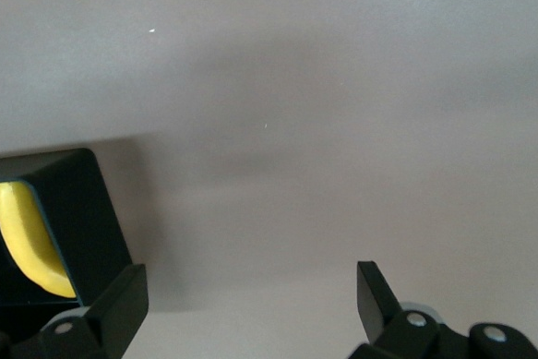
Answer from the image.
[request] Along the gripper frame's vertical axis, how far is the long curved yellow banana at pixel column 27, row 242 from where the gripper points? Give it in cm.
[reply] The up/down move of the end effector in its own frame that lines it up with the long curved yellow banana at pixel column 27, row 242 is 9.3 cm down.
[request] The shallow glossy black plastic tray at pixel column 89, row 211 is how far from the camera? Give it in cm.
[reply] In camera coordinates, the shallow glossy black plastic tray at pixel column 89, row 211 has a depth of 39.4 cm.
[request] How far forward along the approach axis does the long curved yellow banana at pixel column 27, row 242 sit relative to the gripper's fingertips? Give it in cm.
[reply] Moving straight along its axis, the tool tip reaches the level of the long curved yellow banana at pixel column 27, row 242 after 25.3 cm.
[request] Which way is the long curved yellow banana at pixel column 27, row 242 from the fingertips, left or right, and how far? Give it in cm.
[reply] The TCP must translate sideways to align with the long curved yellow banana at pixel column 27, row 242, by 28.5 cm to the left.
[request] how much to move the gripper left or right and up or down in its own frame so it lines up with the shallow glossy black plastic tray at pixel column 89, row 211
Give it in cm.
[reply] In the gripper's own frame, pointing the fingers straight at the shallow glossy black plastic tray at pixel column 89, row 211 calls for a shift of 19.4 cm to the left and 4.8 cm down.
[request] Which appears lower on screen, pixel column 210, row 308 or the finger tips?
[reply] Pixel column 210, row 308 is lower in the picture.
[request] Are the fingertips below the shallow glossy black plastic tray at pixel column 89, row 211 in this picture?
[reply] Yes.
